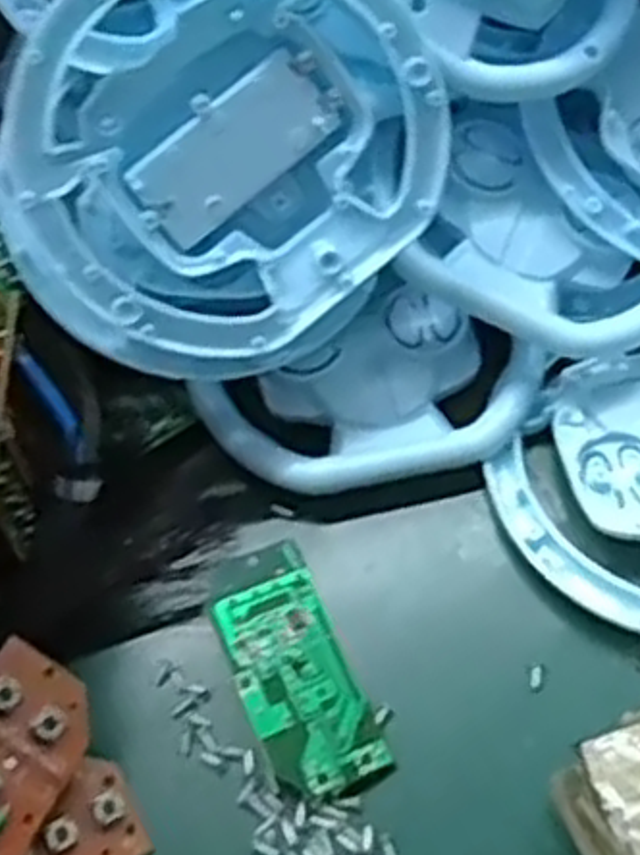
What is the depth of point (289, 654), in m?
0.286
